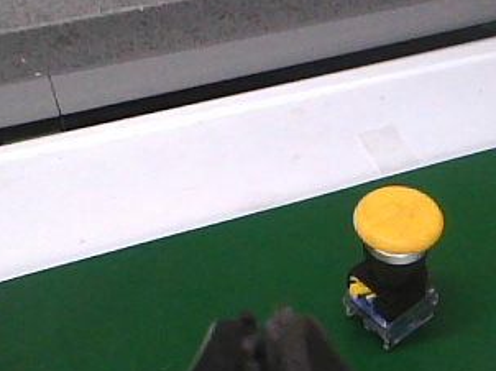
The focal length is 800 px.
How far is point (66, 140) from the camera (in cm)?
60.5
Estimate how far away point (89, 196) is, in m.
0.561
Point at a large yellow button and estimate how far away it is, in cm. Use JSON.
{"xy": [398, 219], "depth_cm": 34.3}
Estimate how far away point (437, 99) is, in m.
0.615
